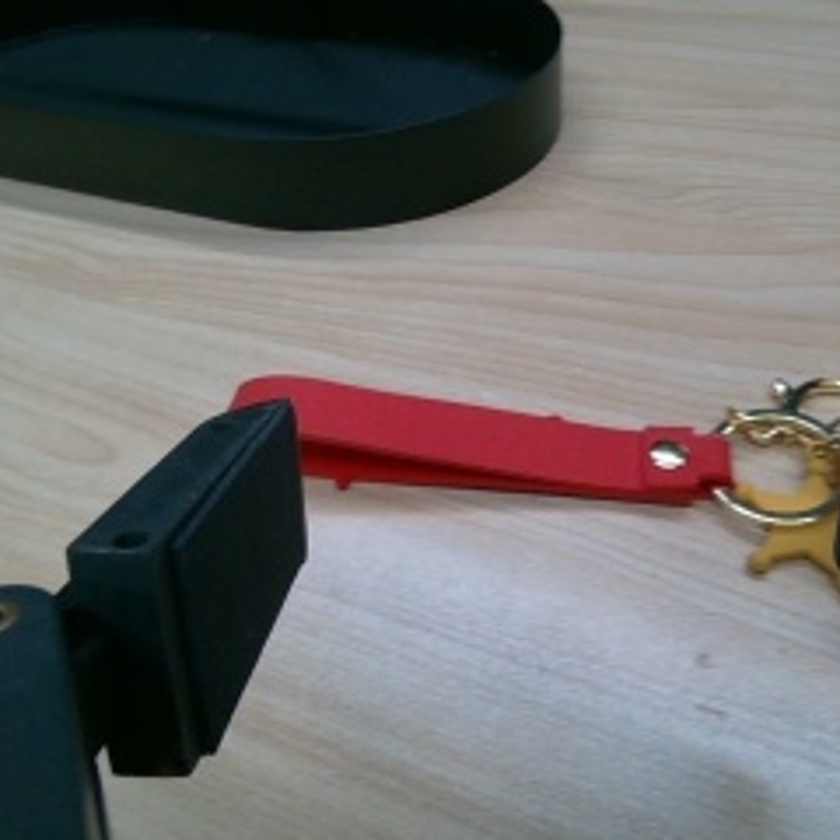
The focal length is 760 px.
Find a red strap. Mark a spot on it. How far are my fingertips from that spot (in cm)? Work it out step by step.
Where the fingertips would meet: pixel (569, 464), depth ≈ 11.2 cm
Red strap: pixel (379, 435), depth ≈ 15.6 cm
Forward = object depth − fingertip depth = 15.6 − 11.2 = 4.4 cm
Right of the fingertips ≈ -3.5 cm
Down from the fingertips ≈ -0.3 cm
Total distance = √(forward² + right² + down²) = √(4.4² + (-3.5)² + (-0.3)²) = 5.6 cm
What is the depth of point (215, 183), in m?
0.232
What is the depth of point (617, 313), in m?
0.201
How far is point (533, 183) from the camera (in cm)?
25.1
